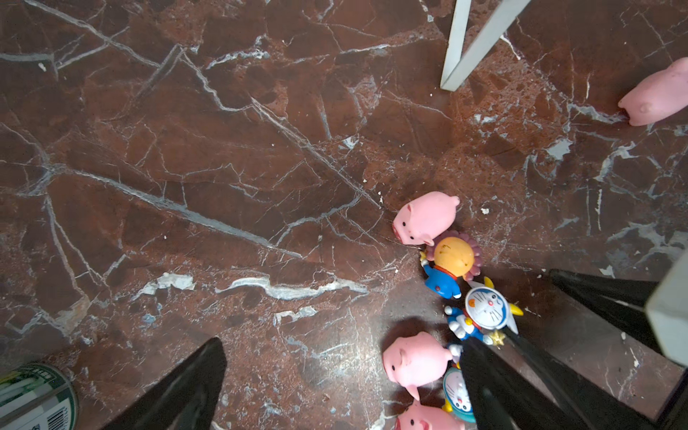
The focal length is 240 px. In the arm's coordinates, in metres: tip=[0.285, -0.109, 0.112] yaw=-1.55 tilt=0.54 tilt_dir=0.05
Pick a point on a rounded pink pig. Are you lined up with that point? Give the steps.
Rounded pink pig: pixel (426, 215)
Going straight down, the gripper lands at: (343, 289)
Error right in the image: about 0.062 m
Error up in the image: about 0.055 m
Image right, in the arm's axes = (cos(yaw), sin(yaw)) = (cos(-1.55), sin(-1.55)) = (0.021, -1.000)
Image up, in the arm's axes = (-sin(yaw), cos(yaw)) = (1.000, 0.021)
Move = error right * image right + error up * image up = 0.062 * (0.021, -1.000) + 0.055 * (1.000, 0.021) = (0.056, -0.061) m
New position = tip + move = (0.285, -0.109) + (0.056, -0.061) = (0.341, -0.170) m
Distance to move = sqrt(0.056^2 + (-0.061)^2) = 0.083 m
Lined up (within 0.02 m)? 0.083 >= 0.02, so no
